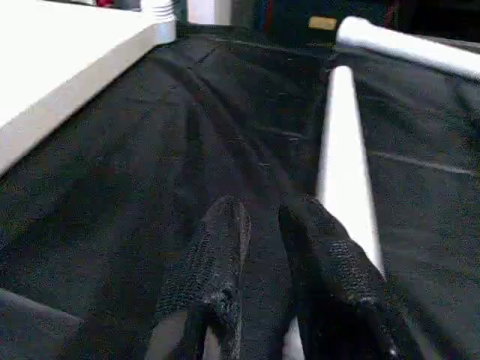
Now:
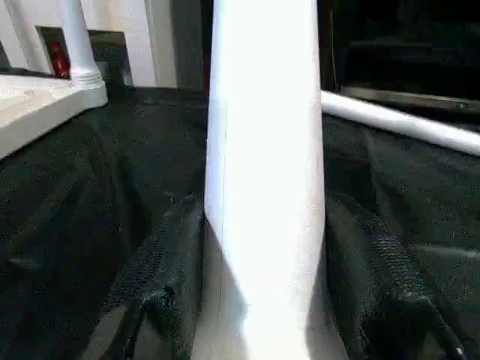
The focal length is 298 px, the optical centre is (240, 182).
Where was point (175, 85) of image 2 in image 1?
[230, 23]
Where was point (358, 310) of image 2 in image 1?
on the gripper
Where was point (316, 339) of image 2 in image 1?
out of view
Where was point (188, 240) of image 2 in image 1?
on the gripper
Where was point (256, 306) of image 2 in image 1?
out of view
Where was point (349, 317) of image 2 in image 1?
on the gripper
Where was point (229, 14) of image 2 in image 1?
out of view
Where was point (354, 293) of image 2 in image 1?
on the gripper
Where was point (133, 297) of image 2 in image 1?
on the gripper
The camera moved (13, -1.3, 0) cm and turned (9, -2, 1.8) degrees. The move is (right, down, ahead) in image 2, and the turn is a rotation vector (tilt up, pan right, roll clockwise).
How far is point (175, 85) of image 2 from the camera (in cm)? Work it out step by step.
Same point in image 1: (230, 23)
Lens distortion: small
Without the rotation = (230, 23) rotated by (-9, 2, -1.8) degrees = (237, 79)
Disparity in x = 237 − 175 = 62 px
Pixels from centre = 237 − 240 = -3 px
Depth = (focal length × move right − pixels from centre × move ahead) / disparity = (298 × 13 − (-3) × 0) / 62 = (3874 − 0) / 62 = 3874 / 62 = 62.5 cm
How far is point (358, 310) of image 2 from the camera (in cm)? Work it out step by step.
Same point in image 1: it moves with the camera, so can't triangulate
Depth ≈ 6.7 cm
